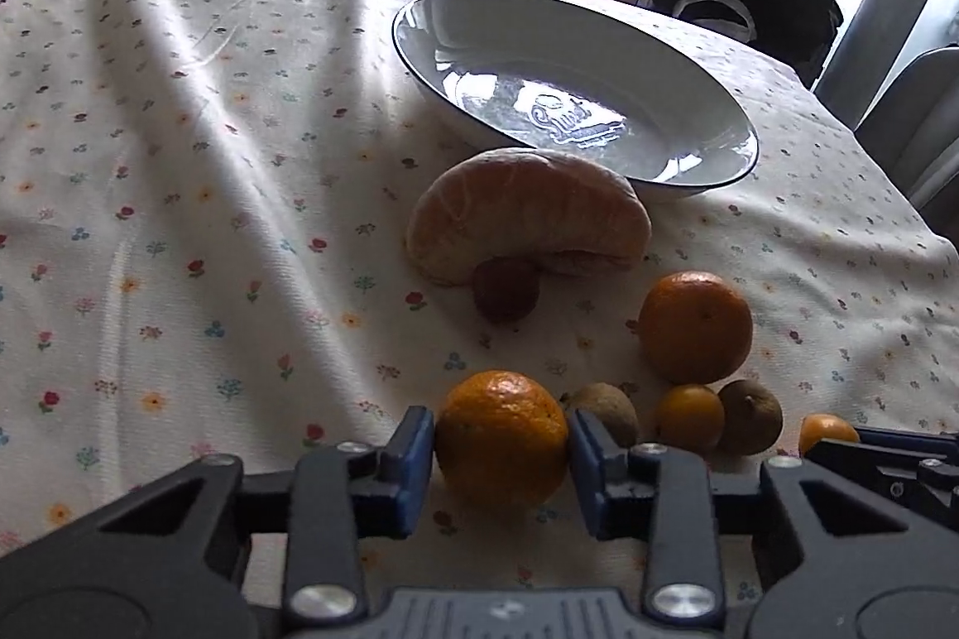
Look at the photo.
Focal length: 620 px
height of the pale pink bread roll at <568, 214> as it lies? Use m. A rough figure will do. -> approximately 0.05 metres
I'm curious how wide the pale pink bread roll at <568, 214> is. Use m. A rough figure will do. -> approximately 0.04 metres
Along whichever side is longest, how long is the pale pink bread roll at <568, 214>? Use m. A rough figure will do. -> approximately 0.09 metres
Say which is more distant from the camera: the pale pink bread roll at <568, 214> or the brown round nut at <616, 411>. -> the pale pink bread roll
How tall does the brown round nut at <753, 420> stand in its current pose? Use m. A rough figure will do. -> approximately 0.02 metres
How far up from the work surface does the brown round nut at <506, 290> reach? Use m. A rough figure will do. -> approximately 0.02 metres
